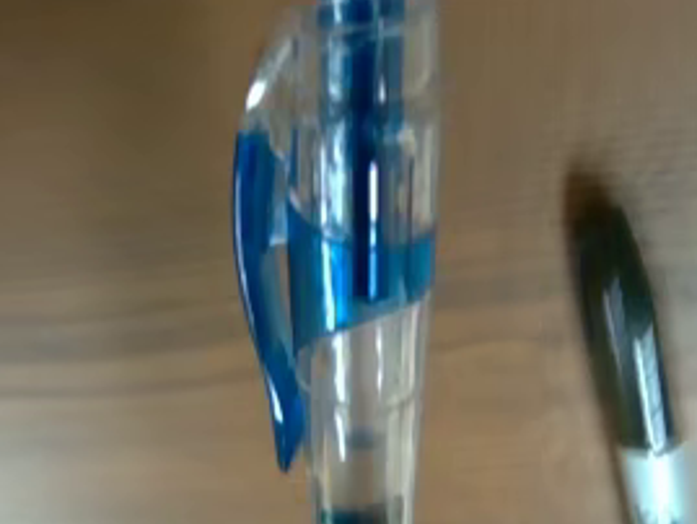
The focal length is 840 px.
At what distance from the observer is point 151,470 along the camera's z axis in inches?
8.06

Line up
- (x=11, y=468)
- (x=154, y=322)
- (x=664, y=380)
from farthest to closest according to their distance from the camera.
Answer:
(x=11, y=468) → (x=154, y=322) → (x=664, y=380)

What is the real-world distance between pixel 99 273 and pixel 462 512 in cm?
9.9

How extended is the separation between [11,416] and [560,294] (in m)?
0.135

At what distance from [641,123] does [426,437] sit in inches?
3.19

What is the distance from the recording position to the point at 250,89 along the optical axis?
166 mm

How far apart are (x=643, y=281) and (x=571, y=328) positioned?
1.9cm

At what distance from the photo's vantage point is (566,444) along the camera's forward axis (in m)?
0.182

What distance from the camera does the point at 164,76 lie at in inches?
6.65

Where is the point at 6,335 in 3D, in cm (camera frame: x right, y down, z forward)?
(-8.0, 1.8, 19.8)

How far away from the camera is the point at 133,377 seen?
7.71 inches

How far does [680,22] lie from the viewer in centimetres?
14.9

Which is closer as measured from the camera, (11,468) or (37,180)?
(37,180)

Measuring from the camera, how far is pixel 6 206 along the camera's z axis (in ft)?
0.609

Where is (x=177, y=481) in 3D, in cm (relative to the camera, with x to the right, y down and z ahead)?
(-4.2, 5.4, 20.5)

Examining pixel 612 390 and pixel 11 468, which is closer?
pixel 612 390

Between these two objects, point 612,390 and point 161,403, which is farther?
point 161,403

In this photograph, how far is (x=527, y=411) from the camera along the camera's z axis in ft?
0.593

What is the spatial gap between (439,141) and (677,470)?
0.272ft

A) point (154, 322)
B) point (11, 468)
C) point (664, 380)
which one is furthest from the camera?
point (11, 468)

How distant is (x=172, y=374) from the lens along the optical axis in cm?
19.4

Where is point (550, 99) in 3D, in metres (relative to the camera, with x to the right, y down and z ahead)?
(0.038, -0.030, 0.157)
